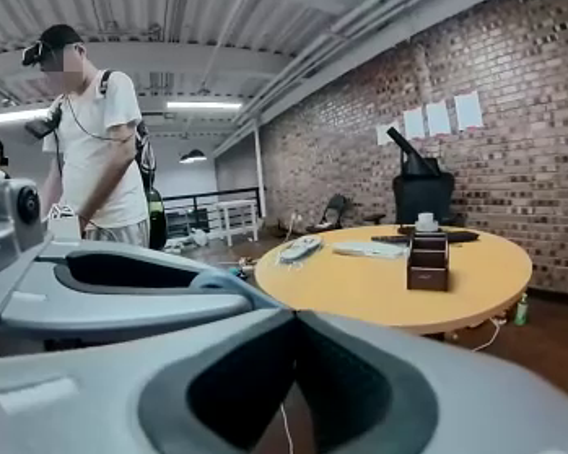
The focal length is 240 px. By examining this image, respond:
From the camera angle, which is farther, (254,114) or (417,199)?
(254,114)

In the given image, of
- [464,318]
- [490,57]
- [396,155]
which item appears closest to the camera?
[464,318]

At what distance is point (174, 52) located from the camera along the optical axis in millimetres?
2581

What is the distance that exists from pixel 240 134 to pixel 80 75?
4838 millimetres

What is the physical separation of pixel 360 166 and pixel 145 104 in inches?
165.28

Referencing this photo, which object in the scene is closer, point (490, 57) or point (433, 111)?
point (490, 57)

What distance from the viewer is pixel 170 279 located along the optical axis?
0.136 metres

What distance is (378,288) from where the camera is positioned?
2.100 ft

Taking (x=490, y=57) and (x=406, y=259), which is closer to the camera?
(x=406, y=259)

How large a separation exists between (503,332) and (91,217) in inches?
90.97

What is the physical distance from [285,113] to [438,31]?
9.880 feet

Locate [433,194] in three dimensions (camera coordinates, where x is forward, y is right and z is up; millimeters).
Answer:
(1762, 1200, 234)

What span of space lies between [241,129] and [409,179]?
4.345 metres

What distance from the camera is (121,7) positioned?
5.505 feet

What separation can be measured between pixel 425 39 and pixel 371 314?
2563 millimetres

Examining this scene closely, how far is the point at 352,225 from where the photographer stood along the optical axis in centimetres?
326.8

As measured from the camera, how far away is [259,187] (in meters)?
5.425

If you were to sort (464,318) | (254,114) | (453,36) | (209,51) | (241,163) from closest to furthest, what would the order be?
(464,318)
(453,36)
(209,51)
(254,114)
(241,163)

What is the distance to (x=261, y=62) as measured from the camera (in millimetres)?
3063

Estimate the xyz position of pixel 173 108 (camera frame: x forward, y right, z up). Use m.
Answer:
(3.562, -1.854, 1.900)

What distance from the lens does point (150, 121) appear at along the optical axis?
182.59 inches

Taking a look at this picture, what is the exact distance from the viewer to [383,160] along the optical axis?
2.566 m

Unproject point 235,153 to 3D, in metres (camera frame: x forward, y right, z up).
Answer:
(5.569, -1.170, 1.709)
